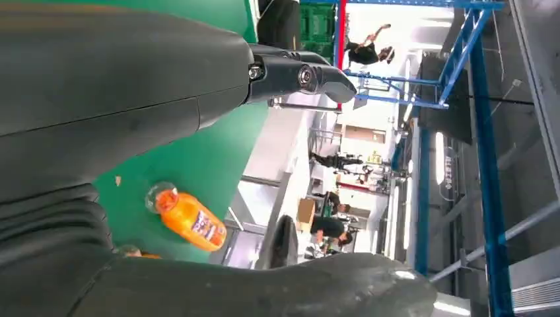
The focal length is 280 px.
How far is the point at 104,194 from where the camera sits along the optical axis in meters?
0.468

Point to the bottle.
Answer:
(187, 221)
